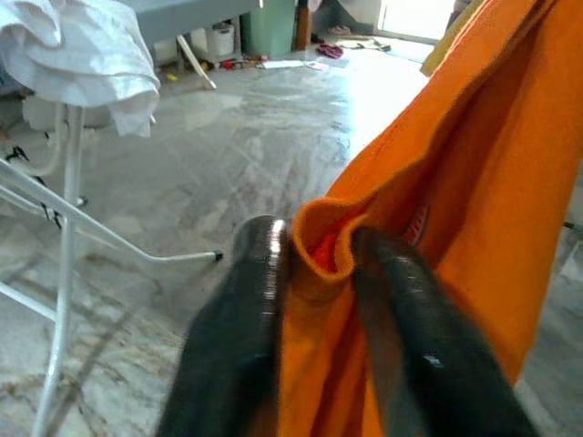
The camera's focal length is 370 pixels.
**Question:** As seen in the photo, which lies farther from the camera: the point at (72, 331) or the point at (565, 185)? Use a full sentence.
**Answer:** Out of the point at (72, 331) and the point at (565, 185), the one further from the camera is the point at (72, 331).

**Question:** Judge whether the point at (475, 195) lies more than 40mm away from the camera.
**Answer:** yes

**Question:** is the point at (490, 184) closer than 170mm to the camera
**Answer:** yes

**Question:** By how much does the camera's distance to the point at (567, 330) exceed its distance to the point at (341, 247)? Use a full sentence.
**Answer:** From the viewpoint, the point at (567, 330) is farther than the point at (341, 247) by approximately 930mm.

**Question:** Depth estimate for the point at (445, 111), please. Tell me briefly.
**Answer:** The point at (445, 111) is at a depth of 101mm.

**Question:** need distance the point at (72, 331) to the point at (565, 185)
Use a full sentence.
**Answer:** Taking depth into account, the point at (72, 331) and the point at (565, 185) are 1037mm apart.

